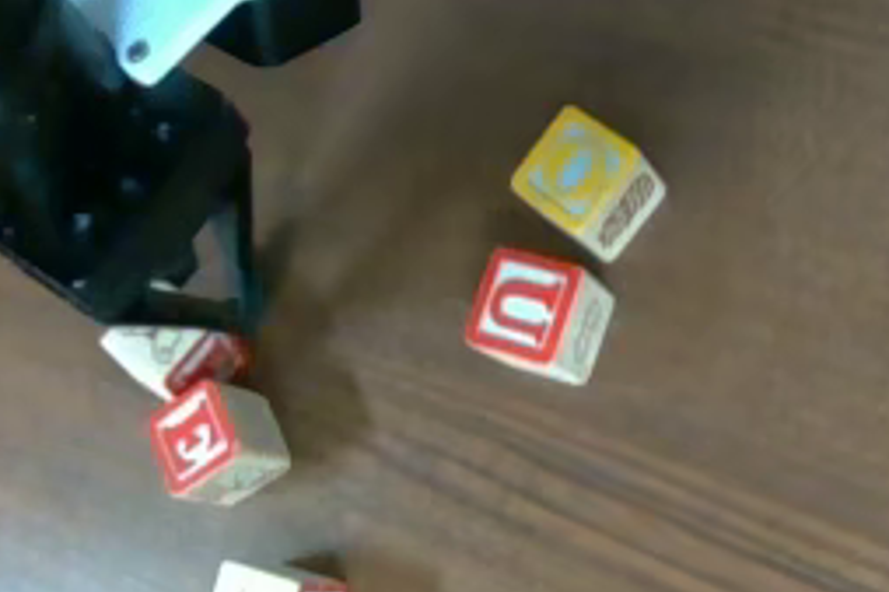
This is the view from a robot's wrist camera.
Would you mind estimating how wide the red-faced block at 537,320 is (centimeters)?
3.9 centimeters, roughly.

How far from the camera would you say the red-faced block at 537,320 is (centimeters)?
It's about 33.0 centimeters away.

